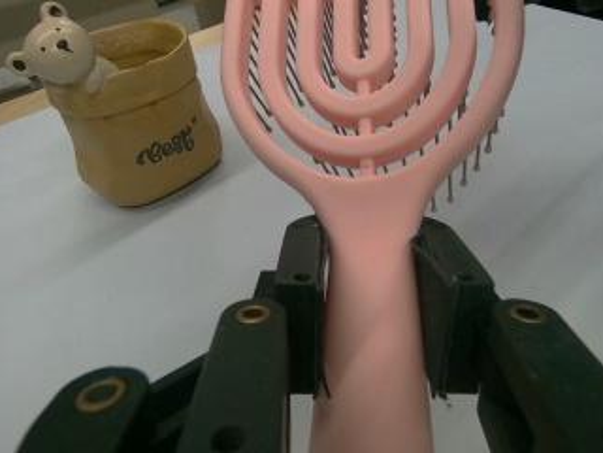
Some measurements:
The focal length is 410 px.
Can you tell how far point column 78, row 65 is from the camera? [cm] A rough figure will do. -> 18
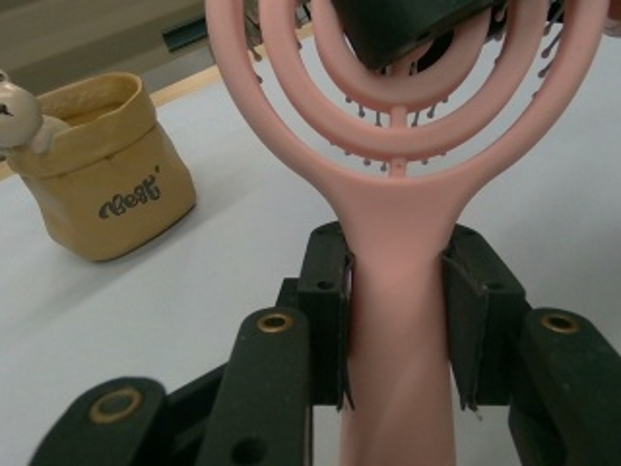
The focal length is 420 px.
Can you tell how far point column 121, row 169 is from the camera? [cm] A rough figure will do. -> 23
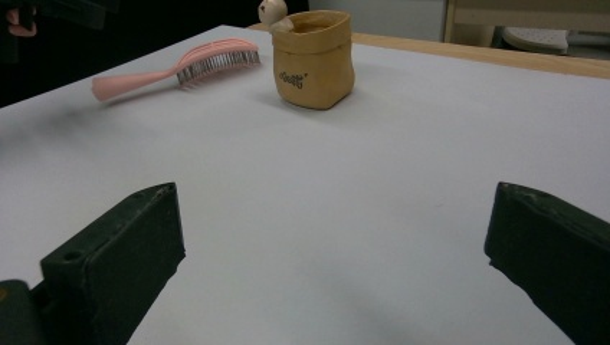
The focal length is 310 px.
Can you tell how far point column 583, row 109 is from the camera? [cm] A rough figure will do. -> 25
